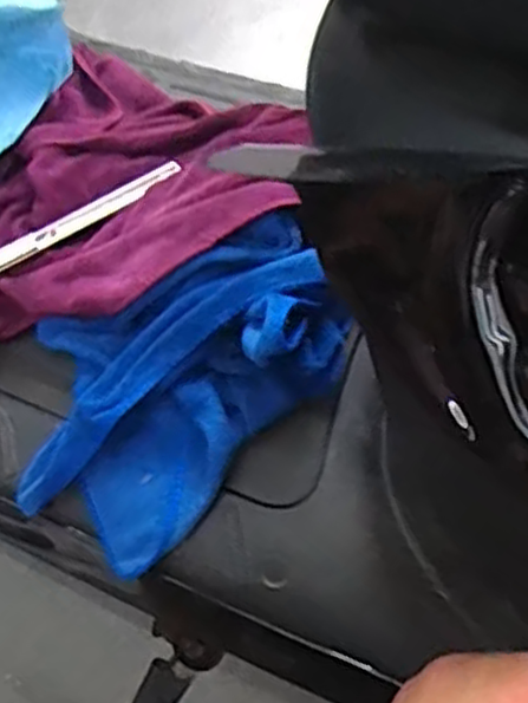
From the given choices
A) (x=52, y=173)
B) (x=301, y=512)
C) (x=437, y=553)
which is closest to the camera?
(x=437, y=553)

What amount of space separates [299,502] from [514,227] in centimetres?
26.5

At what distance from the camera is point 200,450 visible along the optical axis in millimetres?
433

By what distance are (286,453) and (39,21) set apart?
29.6 cm

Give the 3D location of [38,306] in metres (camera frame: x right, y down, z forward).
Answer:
(-0.128, -0.025, 0.467)

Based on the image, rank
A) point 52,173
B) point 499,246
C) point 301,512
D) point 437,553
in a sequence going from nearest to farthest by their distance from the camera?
1. point 499,246
2. point 437,553
3. point 301,512
4. point 52,173

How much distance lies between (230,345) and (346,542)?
11.4cm

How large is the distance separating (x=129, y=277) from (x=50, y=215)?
0.071 metres

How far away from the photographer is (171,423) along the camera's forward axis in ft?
1.433

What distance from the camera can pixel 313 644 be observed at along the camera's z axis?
1.391ft

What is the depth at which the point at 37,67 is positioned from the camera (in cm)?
53.2

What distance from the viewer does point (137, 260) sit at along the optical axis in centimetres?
44.8

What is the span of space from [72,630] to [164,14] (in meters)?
0.922

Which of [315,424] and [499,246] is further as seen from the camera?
[315,424]

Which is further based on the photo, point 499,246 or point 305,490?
point 305,490

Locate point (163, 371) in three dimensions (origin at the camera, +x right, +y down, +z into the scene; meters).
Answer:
(-0.052, 0.011, 0.425)

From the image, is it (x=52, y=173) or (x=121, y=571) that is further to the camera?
(x=52, y=173)

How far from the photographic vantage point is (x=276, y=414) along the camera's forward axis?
1.383 feet

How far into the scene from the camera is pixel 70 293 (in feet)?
1.514

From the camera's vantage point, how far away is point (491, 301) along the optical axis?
18.5cm

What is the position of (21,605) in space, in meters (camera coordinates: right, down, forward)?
(-0.231, 0.243, 0.763)

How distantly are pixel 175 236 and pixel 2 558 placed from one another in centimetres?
48.3

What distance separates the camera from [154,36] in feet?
4.119
